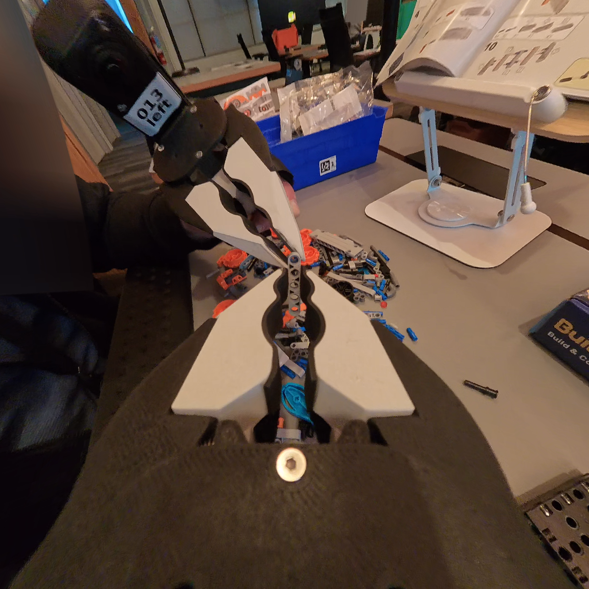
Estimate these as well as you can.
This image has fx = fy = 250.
From the look of it, point (292, 431) is 0.22 meters from the camera.
Measured from the camera, point (527, 224) is 0.35 meters away.
The camera is separated from point (376, 43) by 2.47 meters.
The camera depth at point (535, 189) is 0.41 meters.
Depth-wise, of point (402, 14) and point (490, 351), the nearer is point (490, 351).
In this image, the depth of point (581, 583) is roughly 0.13 meters.
